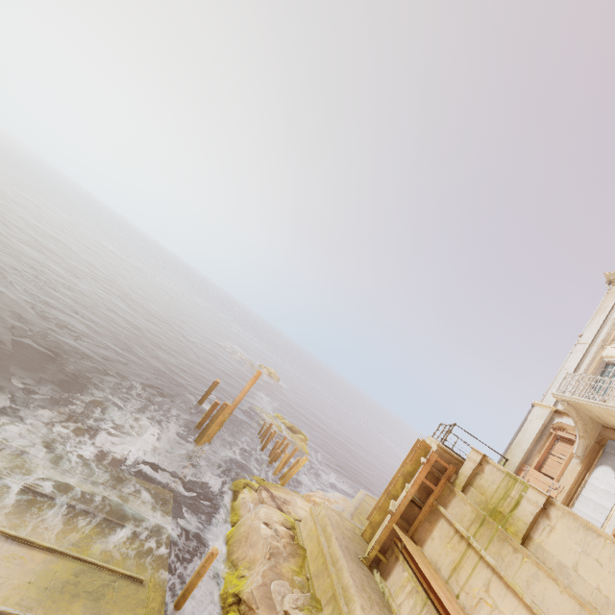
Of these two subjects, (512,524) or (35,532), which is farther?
(512,524)

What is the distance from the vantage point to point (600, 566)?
6.91 metres

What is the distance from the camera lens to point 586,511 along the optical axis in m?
11.6

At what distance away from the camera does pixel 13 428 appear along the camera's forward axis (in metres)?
10.6

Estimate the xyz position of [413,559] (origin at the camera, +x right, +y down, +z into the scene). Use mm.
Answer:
(3550, 8434, 10281)

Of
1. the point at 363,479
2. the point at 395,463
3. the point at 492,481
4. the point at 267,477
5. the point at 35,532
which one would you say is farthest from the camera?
the point at 395,463

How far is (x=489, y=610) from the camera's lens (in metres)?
7.95

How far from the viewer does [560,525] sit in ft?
26.0

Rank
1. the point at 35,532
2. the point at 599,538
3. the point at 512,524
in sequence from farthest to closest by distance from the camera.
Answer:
the point at 512,524
the point at 35,532
the point at 599,538

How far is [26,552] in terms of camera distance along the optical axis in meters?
7.46

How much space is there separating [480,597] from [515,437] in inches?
398

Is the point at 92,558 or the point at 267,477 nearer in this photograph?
the point at 92,558

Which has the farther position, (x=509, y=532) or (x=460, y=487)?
(x=460, y=487)

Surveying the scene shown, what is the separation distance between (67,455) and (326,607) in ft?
33.2

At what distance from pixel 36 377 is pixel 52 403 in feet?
6.62

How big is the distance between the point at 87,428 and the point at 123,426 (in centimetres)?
190

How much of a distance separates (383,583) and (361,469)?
3376 centimetres

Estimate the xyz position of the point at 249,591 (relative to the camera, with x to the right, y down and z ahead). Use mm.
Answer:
(-1753, 8563, 9273)

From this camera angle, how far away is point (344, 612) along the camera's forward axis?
8.88 m

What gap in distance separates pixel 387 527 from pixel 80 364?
18852 mm

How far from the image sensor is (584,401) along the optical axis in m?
12.0

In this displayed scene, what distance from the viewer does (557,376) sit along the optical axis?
16.2 meters

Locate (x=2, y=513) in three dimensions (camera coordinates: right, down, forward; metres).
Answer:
(-7.86, 5.31, 7.92)
